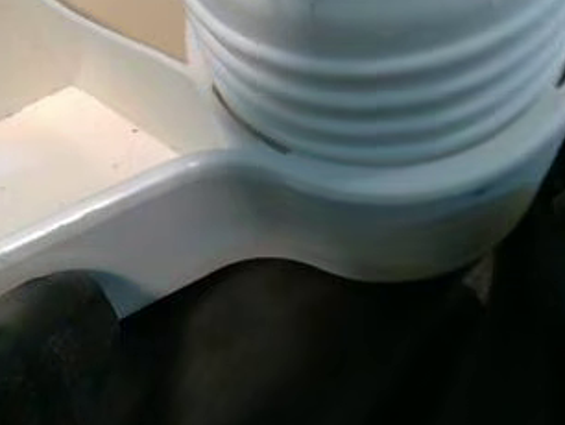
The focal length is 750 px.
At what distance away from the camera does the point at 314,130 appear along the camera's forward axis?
0.078 metres

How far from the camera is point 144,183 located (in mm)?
87

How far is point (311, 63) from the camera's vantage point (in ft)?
0.224

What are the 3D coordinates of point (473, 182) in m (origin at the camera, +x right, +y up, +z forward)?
(0.021, 0.003, 0.084)

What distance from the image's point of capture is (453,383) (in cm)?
10.5

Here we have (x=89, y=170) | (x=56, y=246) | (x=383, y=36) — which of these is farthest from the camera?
(x=89, y=170)

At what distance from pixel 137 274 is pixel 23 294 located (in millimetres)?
19

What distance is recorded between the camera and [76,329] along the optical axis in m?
0.084

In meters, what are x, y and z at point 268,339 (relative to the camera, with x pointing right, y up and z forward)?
(-0.002, -0.018, 0.109)

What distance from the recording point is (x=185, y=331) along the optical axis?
0.112 m

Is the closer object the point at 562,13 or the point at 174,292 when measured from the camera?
the point at 562,13

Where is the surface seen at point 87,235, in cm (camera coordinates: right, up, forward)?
(-2.4, -0.3, 9.0)

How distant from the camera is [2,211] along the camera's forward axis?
0.409 ft

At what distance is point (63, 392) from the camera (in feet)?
0.261

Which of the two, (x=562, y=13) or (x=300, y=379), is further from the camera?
(x=300, y=379)

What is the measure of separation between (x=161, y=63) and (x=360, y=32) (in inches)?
1.75

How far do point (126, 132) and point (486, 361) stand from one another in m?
0.068

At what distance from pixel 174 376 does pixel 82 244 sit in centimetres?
2.8

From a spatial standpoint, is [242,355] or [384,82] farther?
[242,355]

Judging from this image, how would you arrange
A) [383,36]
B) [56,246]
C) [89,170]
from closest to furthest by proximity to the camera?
[383,36], [56,246], [89,170]

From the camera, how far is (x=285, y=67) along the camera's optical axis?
0.070 m

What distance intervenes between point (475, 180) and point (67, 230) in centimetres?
4.8

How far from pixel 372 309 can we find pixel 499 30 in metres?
0.052
